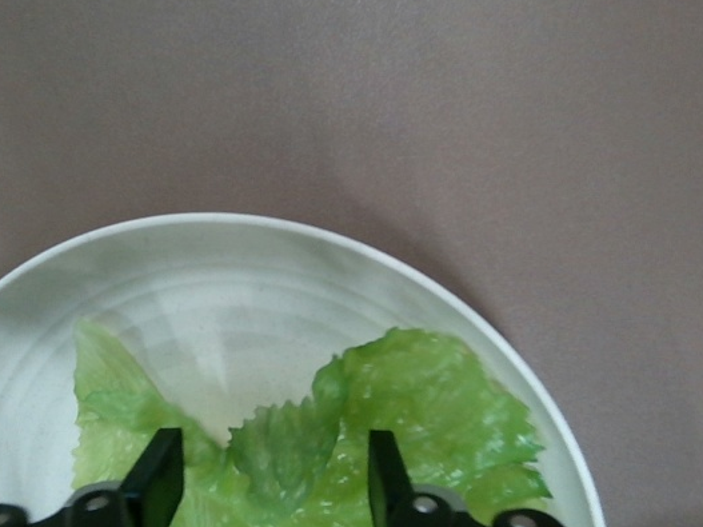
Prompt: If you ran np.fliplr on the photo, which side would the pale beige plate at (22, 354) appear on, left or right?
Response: right

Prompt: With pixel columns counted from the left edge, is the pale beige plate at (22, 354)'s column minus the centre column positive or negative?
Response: negative

